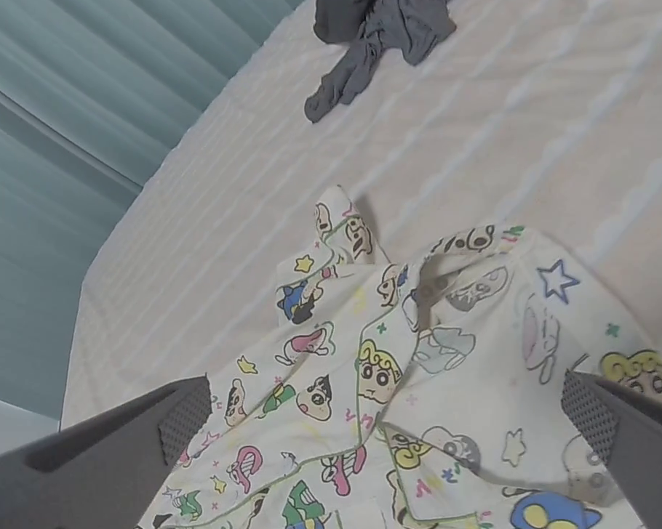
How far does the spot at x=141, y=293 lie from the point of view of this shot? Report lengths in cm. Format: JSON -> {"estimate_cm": 77.1}
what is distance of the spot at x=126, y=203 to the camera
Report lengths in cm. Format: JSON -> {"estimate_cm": 151.2}
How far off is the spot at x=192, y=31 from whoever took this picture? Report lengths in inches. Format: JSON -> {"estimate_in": 47.6}
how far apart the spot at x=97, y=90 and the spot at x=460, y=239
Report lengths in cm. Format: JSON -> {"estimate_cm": 150.7}
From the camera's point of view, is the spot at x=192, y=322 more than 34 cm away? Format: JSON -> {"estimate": true}
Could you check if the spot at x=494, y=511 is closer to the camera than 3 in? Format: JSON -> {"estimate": false}
